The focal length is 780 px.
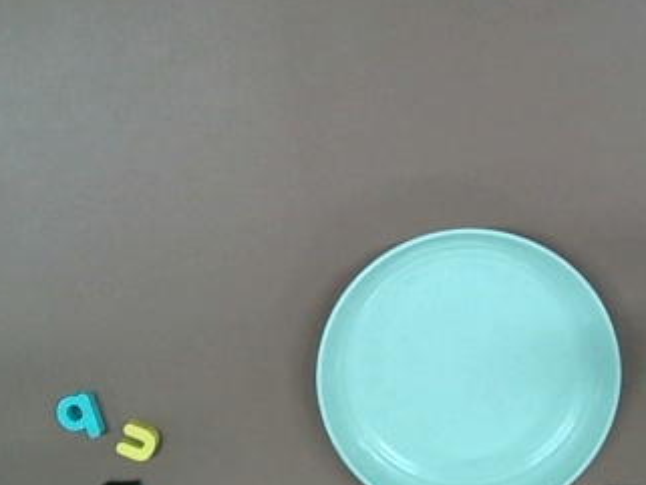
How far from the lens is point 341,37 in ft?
1.66

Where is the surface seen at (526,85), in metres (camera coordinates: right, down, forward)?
(0.133, -0.103, 0.495)

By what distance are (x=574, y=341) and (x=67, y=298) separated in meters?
0.34

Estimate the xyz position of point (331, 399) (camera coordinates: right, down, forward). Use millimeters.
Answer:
(6, 103, 520)

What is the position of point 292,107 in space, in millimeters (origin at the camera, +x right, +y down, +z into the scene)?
(-19, -89, 517)

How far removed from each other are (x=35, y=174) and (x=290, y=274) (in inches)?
7.16

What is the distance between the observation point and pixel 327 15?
1.661 feet

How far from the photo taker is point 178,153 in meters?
0.53

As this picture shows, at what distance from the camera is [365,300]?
518 mm

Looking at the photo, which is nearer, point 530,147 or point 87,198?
point 530,147

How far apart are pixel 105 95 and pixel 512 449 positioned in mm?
361

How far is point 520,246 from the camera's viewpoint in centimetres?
49.3

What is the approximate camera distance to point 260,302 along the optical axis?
0.54 meters

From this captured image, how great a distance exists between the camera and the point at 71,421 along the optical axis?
1.838 ft

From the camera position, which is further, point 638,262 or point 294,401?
point 294,401

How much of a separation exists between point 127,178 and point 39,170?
0.06m

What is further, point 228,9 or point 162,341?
point 162,341

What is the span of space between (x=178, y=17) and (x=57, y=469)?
0.32m

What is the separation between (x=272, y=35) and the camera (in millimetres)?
512

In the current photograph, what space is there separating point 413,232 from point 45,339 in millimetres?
262

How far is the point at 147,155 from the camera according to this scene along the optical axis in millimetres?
535
